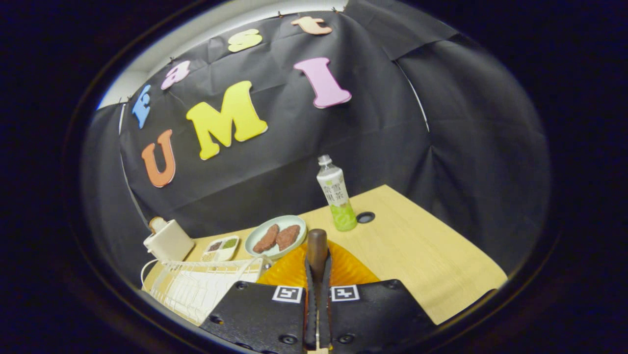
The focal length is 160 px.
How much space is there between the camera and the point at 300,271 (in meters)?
0.092

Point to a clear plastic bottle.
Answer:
[337,194]

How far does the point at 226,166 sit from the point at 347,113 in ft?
1.860

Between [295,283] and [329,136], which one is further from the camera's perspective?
[329,136]

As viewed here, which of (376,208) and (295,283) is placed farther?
(376,208)

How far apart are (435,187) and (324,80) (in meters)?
0.822

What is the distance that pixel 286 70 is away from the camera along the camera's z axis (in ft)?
1.703

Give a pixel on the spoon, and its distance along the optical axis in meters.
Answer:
(317,248), 0.107 meters

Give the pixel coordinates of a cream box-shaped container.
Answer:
[169, 239]

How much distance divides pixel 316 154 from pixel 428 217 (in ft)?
1.578

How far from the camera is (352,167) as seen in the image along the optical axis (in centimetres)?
65.6

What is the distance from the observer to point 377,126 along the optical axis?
1.996 feet

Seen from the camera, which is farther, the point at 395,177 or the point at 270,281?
the point at 395,177

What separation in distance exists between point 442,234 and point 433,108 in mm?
625

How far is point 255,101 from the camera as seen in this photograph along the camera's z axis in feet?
1.792

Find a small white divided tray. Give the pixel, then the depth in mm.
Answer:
[221, 248], 426 mm

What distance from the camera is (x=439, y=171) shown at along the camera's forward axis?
62.3 centimetres

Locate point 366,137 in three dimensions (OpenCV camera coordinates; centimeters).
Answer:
(20.0, -20.6, 62.2)

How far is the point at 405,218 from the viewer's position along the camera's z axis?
336 mm

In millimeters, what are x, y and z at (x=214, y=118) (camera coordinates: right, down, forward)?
(-461, -316, 530)

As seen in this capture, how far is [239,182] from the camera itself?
0.615 m
